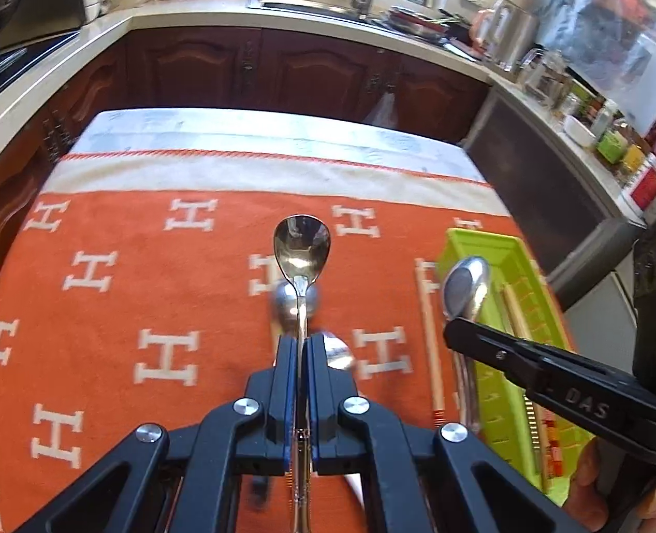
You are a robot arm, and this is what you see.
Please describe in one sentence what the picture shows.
A black gripper holds a metal spoon above a patterned tablecloth in a kitchen, with further utensils and a green tray on the table.

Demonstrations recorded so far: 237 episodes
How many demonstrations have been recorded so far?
237 episodes

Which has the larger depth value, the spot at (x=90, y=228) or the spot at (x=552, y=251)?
The spot at (x=552, y=251) sits farther back.

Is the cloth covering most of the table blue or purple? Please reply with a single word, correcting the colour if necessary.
Orange

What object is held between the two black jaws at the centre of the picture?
It is a shiny metal spoon.

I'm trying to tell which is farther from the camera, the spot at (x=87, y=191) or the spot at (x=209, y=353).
The spot at (x=87, y=191) is the more distant one.

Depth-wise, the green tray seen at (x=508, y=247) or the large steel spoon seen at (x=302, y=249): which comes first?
The large steel spoon is closest.

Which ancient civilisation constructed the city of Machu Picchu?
The Inca civilisation

